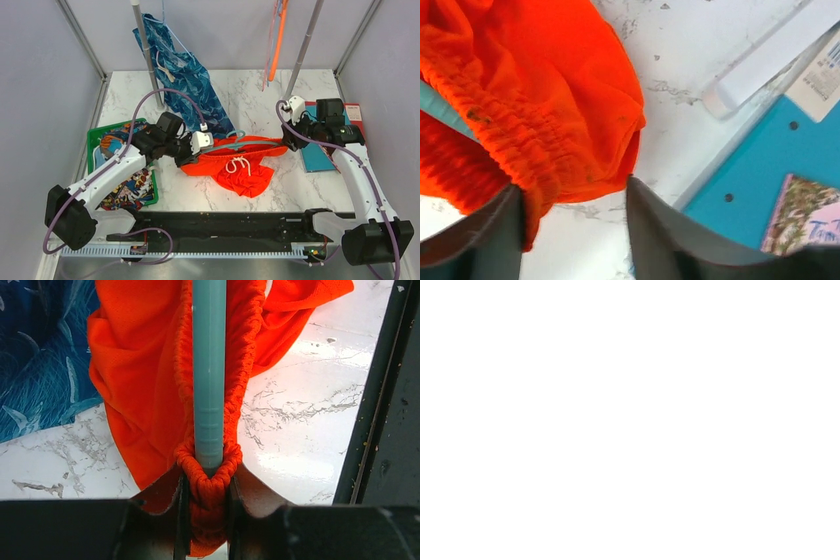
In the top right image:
Query: How much space is there between your fingertips and the teal board at (760, 174)?
Result: 9.1 inches
